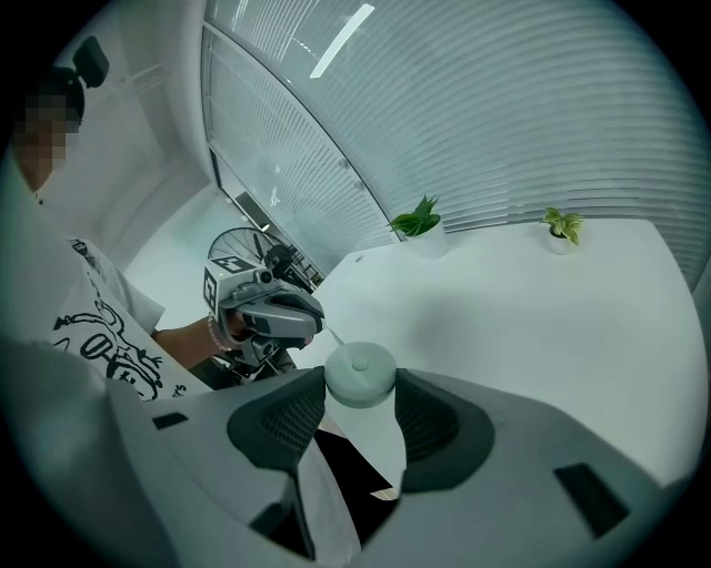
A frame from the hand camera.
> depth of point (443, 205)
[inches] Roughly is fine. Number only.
19
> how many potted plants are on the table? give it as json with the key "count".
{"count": 2}
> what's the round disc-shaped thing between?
the two dark gripper jaws
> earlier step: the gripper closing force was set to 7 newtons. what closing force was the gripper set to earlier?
it was set to 7 newtons.
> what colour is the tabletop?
white
